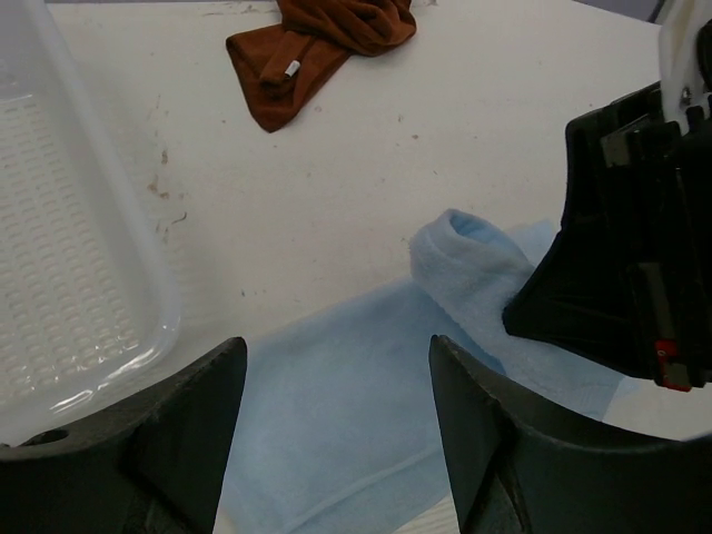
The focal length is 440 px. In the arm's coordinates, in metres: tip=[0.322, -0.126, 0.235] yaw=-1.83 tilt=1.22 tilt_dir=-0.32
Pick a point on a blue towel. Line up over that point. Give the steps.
Blue towel: at (337, 453)
Where the gripper would land: (305, 400)
Offset right in the picture ≈ 0.027 m
Offset up in the picture ≈ -0.040 m
Picture right, in the arm's axes = (cos(yaw), sin(yaw)) = (cos(-1.83), sin(-1.83)) = (-0.256, -0.967)
Picture up, in the arm's axes = (-sin(yaw), cos(yaw)) = (0.967, -0.256)
Move = offset right × picture right + offset up × picture up = 0.027 × (-0.256, -0.967) + (-0.040) × (0.967, -0.256) = (-0.046, -0.016) m
New position = tip + move = (0.322, -0.126) + (-0.046, -0.016) = (0.276, -0.142) m
Distance to move = √((-0.046)² + (-0.016)²) = 0.049 m
Lined up before moving (within 0.02 m)? 0.049 ≥ 0.02, so no
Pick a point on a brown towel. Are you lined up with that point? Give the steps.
Brown towel: at (319, 32)
Where the gripper would land: (305, 400)
Offset right in the picture ≈ -0.003 m
Offset up in the picture ≈ 0.383 m
Picture right, in the arm's axes = (cos(yaw), sin(yaw)) = (cos(-1.83), sin(-1.83)) = (-0.256, -0.967)
Picture up, in the arm's axes = (-sin(yaw), cos(yaw)) = (0.967, -0.256)
Move = offset right × picture right + offset up × picture up = -0.003 × (-0.256, -0.967) + 0.383 × (0.967, -0.256) = (0.371, -0.095) m
New position = tip + move = (0.322, -0.126) + (0.371, -0.095) = (0.693, -0.221) m
Distance to move = √(0.371² + (-0.095)²) = 0.383 m
Lined up (within 0.02 m)? 0.383 ≥ 0.02, so no
